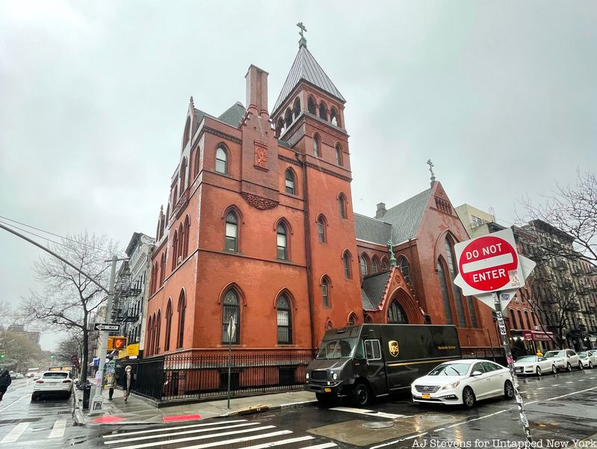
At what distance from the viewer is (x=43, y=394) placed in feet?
72.2

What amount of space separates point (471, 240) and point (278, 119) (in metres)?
27.8

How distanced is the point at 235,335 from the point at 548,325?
4716 cm

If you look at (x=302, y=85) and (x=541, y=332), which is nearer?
(x=302, y=85)

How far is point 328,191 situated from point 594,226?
15665mm

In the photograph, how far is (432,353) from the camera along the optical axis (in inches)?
656

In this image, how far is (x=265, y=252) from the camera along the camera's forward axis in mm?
21672

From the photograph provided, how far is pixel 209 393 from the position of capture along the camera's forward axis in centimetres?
1664

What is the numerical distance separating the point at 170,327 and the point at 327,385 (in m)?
13.7

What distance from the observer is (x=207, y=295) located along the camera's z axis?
18531 millimetres

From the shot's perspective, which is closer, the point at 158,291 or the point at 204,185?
the point at 204,185

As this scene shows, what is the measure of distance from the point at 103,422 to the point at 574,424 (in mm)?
13318

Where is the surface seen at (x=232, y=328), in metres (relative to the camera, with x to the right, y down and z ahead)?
(-2.68, 4.20, 14.69)

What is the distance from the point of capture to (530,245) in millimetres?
17156

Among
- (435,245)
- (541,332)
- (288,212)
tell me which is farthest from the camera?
(541,332)

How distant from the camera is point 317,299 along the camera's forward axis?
22734 mm

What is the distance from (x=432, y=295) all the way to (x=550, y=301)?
69.2ft

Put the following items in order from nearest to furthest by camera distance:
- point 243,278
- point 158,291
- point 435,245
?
1. point 243,278
2. point 158,291
3. point 435,245

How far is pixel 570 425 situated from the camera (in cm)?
828

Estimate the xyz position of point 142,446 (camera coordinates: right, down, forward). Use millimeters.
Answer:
(-3494, 4977, 8141)

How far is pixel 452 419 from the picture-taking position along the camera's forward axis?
958 cm

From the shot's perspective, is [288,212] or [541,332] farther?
[541,332]

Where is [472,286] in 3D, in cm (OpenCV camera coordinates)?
(280, 100, 583)
